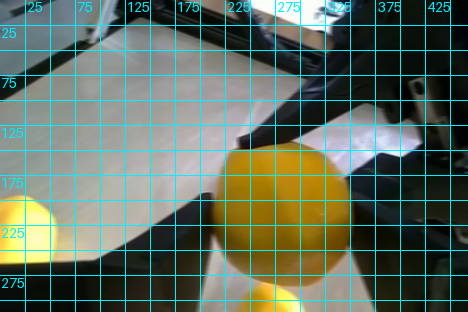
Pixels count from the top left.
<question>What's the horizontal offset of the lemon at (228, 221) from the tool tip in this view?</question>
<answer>Left by 20 millimeters.</answer>
